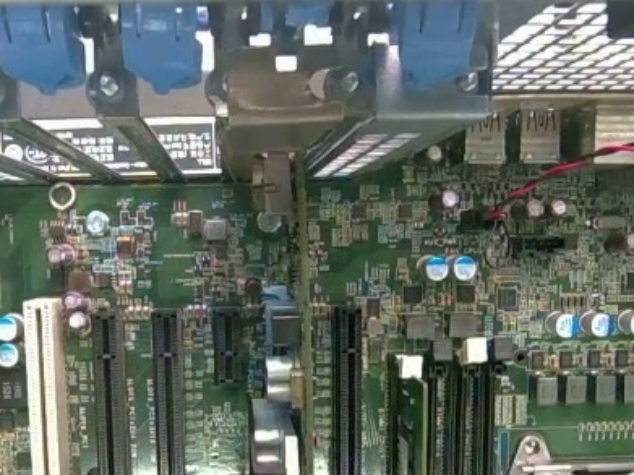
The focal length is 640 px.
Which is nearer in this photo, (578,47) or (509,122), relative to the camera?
(578,47)

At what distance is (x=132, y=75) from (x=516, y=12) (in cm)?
6.9

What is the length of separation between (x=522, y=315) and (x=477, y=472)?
0.191ft

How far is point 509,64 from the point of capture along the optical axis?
0.164 m

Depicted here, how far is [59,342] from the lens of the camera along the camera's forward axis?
20.4cm

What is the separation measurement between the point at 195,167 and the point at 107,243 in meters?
0.042

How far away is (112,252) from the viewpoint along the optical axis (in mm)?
213

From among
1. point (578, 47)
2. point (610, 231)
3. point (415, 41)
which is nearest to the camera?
point (415, 41)

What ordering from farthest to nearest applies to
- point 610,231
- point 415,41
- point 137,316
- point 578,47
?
point 610,231 > point 137,316 > point 578,47 > point 415,41

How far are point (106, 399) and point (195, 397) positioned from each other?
1.22 inches

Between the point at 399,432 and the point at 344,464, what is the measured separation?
0.88 inches

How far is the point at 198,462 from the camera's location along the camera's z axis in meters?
0.215

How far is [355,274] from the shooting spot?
0.734 ft

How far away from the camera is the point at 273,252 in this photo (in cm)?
22.0

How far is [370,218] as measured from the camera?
0.737 ft

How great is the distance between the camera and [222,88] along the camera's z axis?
11.0 cm

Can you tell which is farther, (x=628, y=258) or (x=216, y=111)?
(x=628, y=258)

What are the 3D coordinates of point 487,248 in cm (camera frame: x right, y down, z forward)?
(5.9, 0.4, 23.0)

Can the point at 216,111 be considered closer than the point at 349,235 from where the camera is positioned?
Yes

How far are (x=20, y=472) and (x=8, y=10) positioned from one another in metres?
0.173

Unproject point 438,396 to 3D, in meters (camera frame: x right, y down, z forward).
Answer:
(0.042, 0.056, 0.225)

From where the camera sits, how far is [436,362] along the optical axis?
21.1 centimetres

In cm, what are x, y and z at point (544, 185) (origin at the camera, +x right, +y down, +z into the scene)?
(7.7, -1.7, 22.9)
